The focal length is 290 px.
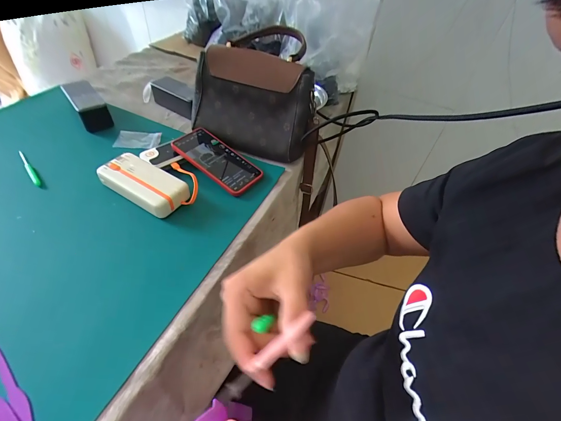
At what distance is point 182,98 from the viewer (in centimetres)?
59.9

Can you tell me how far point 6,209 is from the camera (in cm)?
43.8

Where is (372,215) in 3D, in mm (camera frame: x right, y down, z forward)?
(131, 7, 412)

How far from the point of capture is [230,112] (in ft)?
1.772

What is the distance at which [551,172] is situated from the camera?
21.4cm

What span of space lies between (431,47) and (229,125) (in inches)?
31.93

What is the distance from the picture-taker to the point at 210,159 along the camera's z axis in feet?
1.700

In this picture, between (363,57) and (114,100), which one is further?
(363,57)

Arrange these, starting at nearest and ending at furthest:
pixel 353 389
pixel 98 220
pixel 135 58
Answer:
pixel 353 389, pixel 98 220, pixel 135 58

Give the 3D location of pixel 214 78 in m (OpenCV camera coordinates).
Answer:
(-0.119, -0.236, 0.516)

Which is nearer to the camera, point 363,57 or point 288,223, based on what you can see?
point 288,223

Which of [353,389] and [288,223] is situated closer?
[353,389]

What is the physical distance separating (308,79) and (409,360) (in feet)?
1.469

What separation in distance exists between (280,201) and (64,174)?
37.3 cm

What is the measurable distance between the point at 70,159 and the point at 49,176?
1.72 inches

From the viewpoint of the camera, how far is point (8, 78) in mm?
1476

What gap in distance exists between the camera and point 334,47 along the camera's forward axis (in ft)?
2.305

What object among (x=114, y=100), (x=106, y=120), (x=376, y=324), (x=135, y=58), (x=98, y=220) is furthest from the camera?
(x=376, y=324)

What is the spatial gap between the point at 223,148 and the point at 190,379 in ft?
1.297

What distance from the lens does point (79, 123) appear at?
562mm

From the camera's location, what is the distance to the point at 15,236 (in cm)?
41.3

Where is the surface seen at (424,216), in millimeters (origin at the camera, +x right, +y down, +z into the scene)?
(168, 7, 337)

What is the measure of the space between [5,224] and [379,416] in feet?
1.796
